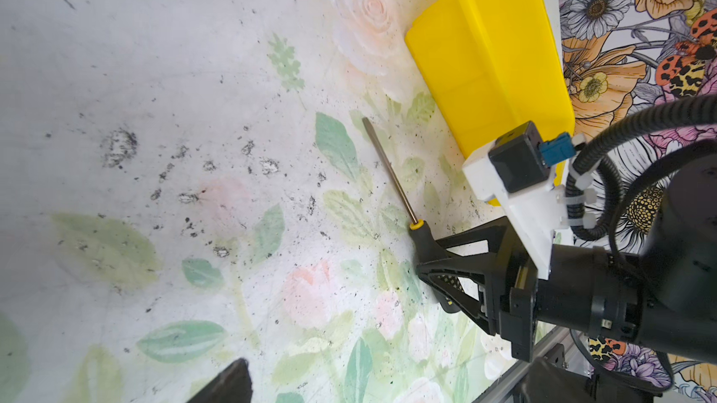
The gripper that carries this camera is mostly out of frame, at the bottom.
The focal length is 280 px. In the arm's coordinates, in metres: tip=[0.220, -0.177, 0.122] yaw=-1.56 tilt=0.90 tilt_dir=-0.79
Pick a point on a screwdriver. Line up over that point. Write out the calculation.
Screwdriver: pixel (430, 252)
Spot straight below the gripper: (267, 319)
Gap right in the picture ~ 0.142 m
Gap up in the picture ~ 0.038 m
Picture right, in the arm's axes = (cos(yaw), sin(yaw)) = (cos(-1.56), sin(-1.56)) = (0.011, -1.000)
Picture up, in the arm's axes = (-sin(yaw), cos(yaw)) = (1.000, 0.011)
Move = gap right * picture right + gap up * picture up = 0.142 * (0.011, -1.000) + 0.038 * (1.000, 0.011) = (0.040, -0.142) m
New position = tip + move = (0.220, -0.177) + (0.040, -0.142) = (0.260, -0.319) m
Length of the move = sqrt(0.040**2 + (-0.142)**2) = 0.148 m
Lined up already (within 0.02 m)? 0.148 >= 0.02, so no
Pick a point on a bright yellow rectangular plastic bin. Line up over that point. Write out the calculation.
Bright yellow rectangular plastic bin: pixel (481, 42)
Spot straight below the gripper: (267, 319)
Gap right in the picture ~ 0.138 m
Gap up in the picture ~ 0.203 m
Picture right, in the arm's axes = (cos(yaw), sin(yaw)) = (cos(-1.56), sin(-1.56)) = (0.011, -1.000)
Picture up, in the arm's axes = (-sin(yaw), cos(yaw)) = (1.000, 0.011)
Move = gap right * picture right + gap up * picture up = 0.138 * (0.011, -1.000) + 0.203 * (1.000, 0.011) = (0.205, -0.136) m
New position = tip + move = (0.220, -0.177) + (0.205, -0.136) = (0.425, -0.313) m
Length of the move = sqrt(0.205**2 + (-0.136)**2) = 0.246 m
Lined up already (within 0.02 m)? 0.246 >= 0.02, so no
